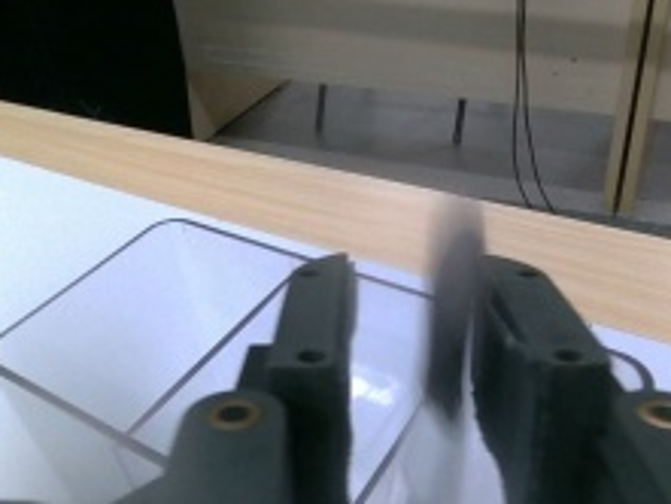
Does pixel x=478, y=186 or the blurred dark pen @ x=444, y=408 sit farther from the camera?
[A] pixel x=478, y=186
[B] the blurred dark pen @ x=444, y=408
[A]
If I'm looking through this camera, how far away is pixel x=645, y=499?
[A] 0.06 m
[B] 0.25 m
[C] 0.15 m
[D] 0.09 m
[A]
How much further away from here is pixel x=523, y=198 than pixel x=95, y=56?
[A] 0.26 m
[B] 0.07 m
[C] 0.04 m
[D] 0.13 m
[A]
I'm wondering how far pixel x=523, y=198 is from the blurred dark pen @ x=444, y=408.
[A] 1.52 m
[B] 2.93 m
[A]
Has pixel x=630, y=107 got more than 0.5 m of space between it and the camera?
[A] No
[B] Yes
[B]
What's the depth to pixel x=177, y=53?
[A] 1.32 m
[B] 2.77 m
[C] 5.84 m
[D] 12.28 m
[A]
